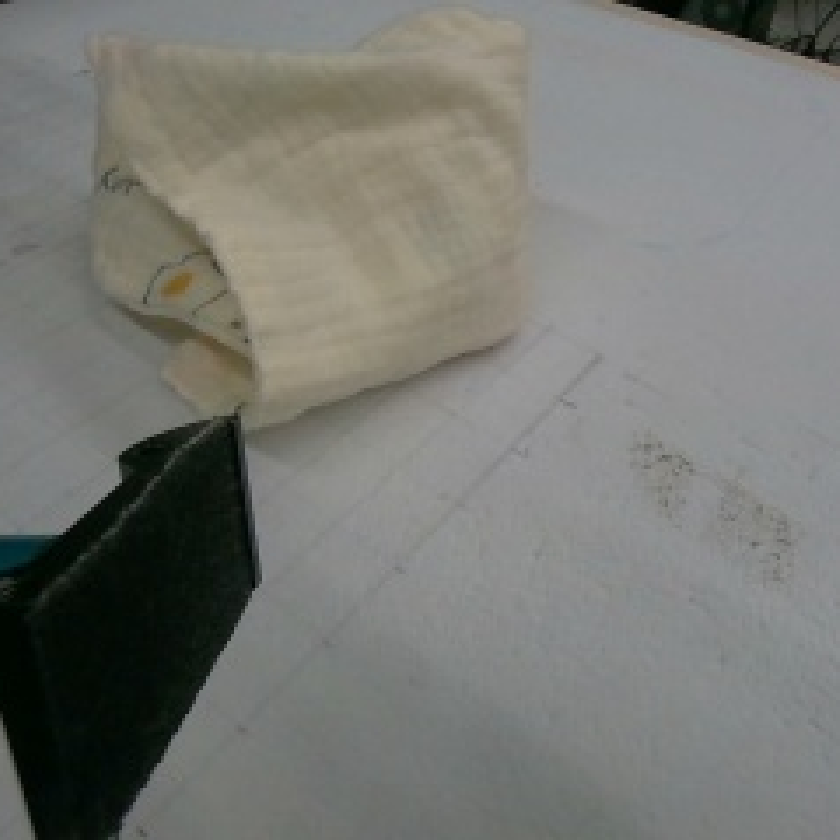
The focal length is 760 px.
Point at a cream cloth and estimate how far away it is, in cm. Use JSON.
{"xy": [309, 208], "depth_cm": 21.2}
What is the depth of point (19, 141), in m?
0.309
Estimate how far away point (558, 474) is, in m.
0.205
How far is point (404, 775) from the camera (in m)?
0.151
